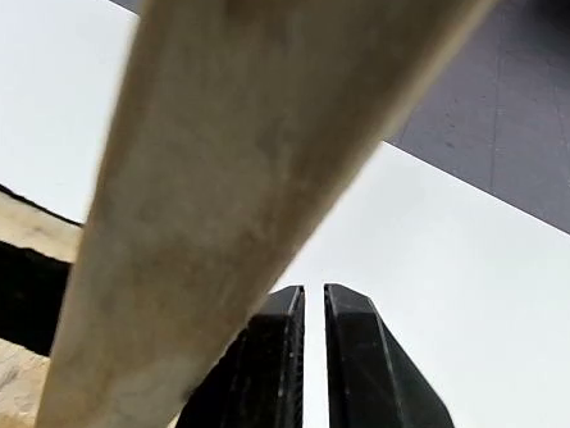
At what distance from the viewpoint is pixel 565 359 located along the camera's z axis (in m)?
0.265

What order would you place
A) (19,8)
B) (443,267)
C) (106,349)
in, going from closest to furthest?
(106,349) → (443,267) → (19,8)

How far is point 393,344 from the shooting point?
67 mm

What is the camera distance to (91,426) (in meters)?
0.071

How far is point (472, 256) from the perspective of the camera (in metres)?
0.322

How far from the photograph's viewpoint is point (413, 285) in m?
0.283

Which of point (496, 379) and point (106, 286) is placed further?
point (496, 379)

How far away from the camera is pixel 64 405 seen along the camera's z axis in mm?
70

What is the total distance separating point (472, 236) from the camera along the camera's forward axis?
34.1 centimetres

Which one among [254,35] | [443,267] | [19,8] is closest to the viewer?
[254,35]

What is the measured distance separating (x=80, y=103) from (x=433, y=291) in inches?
12.27

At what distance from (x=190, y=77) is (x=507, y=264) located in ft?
1.164

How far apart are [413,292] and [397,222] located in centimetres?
7.2

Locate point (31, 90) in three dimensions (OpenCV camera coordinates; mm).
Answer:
(-192, -92, 332)

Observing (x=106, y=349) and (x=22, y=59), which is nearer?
(x=106, y=349)

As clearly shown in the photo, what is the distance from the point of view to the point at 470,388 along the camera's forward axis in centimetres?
23.0

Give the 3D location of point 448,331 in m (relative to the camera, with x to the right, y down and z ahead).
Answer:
(0.117, 0.083, 0.260)

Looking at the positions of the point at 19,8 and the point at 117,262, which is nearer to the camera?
the point at 117,262

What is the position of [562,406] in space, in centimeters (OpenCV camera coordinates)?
(19.0, 13.0, 23.6)

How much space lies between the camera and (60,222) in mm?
81

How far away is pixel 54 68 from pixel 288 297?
360 mm

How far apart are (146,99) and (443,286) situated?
28.9 cm
